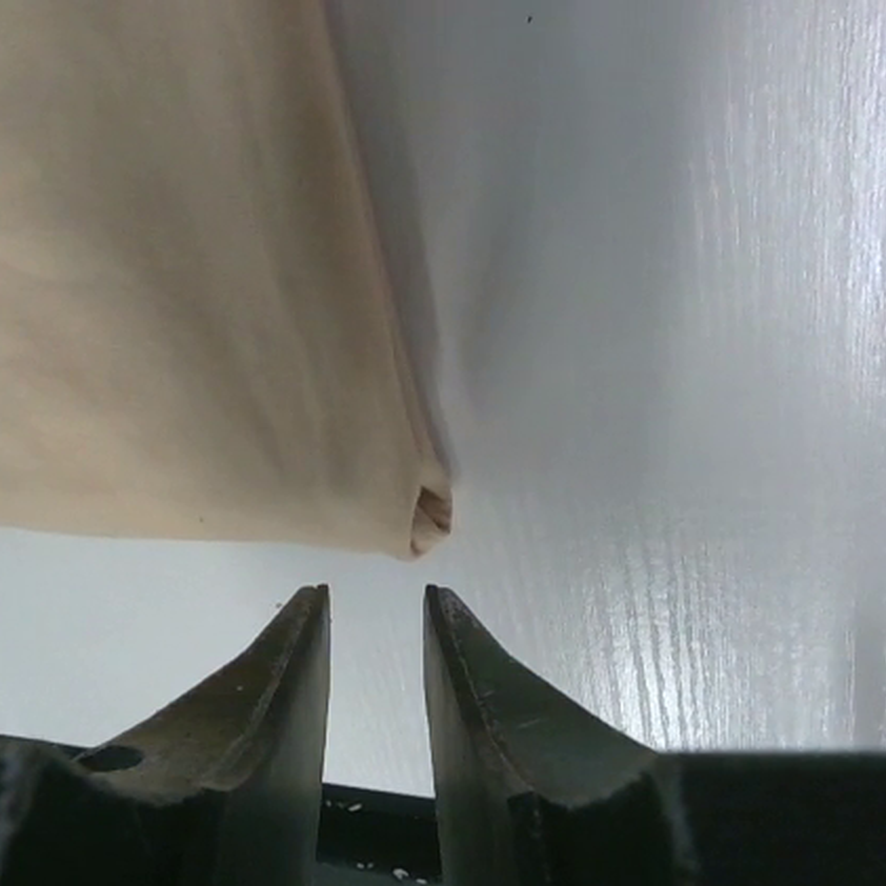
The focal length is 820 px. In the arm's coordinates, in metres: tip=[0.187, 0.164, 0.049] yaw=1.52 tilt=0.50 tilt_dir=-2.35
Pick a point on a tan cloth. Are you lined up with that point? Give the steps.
Tan cloth: pixel (43, 262)
Going straight down, the gripper lands at: (436, 491)
Gap right in the picture ~ -0.086 m
Gap up in the picture ~ 0.045 m
Picture right, in the arm's axes = (cos(yaw), sin(yaw)) = (cos(1.52), sin(1.52)) = (0.051, 0.999)
Picture up, in the arm's axes = (-sin(yaw), cos(yaw)) = (-0.999, 0.051)
Move = gap right * picture right + gap up * picture up = -0.086 * (0.051, 0.999) + 0.045 * (-0.999, 0.051) = (-0.049, -0.084) m
Goal = tip + move = (0.187, 0.164) + (-0.049, -0.084) = (0.138, 0.080) m
Distance to move = sqrt((-0.049)**2 + (-0.084)**2) = 0.097 m
Lined up (within 0.02 m)? 0.097 >= 0.02, so no
